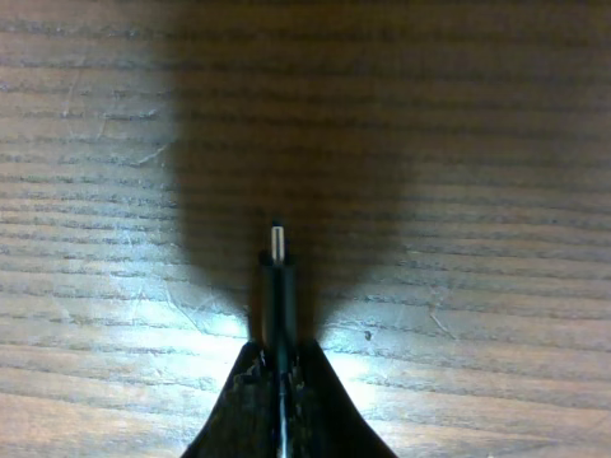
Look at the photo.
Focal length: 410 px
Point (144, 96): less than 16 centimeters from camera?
Yes
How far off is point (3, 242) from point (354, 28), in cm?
8.4 centimeters
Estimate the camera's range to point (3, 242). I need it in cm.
8.4 centimeters
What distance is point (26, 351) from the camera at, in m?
0.098 meters
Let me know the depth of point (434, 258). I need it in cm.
8.7 centimeters
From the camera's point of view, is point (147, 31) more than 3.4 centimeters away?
Yes
